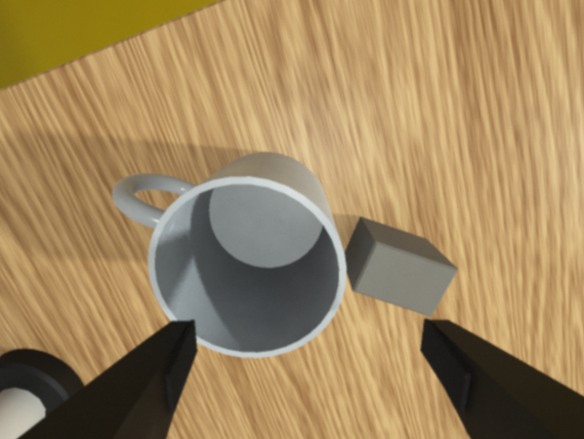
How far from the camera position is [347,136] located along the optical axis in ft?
0.707

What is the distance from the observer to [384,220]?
232 millimetres

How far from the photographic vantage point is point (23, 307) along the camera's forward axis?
261 millimetres

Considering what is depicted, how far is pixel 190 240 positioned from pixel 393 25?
17.5 centimetres

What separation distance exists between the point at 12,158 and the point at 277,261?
20.3 cm

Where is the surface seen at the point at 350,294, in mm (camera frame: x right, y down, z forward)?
(45, 57, 251)

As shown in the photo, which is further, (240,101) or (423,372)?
(423,372)

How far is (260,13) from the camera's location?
0.639ft

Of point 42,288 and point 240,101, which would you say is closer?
point 240,101

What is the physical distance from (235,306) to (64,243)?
0.156m

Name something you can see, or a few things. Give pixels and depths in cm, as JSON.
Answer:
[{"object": "block", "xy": [397, 267], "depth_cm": 18.8}, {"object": "mug", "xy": [243, 253], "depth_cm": 23.8}]

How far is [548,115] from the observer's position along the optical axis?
210 mm

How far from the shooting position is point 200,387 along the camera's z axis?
281 millimetres

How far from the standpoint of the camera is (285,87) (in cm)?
20.7

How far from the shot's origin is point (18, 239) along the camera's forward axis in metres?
0.243

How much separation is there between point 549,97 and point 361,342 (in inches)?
8.21

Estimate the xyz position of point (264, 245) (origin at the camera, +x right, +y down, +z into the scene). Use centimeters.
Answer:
(-2.0, 1.9, 23.5)
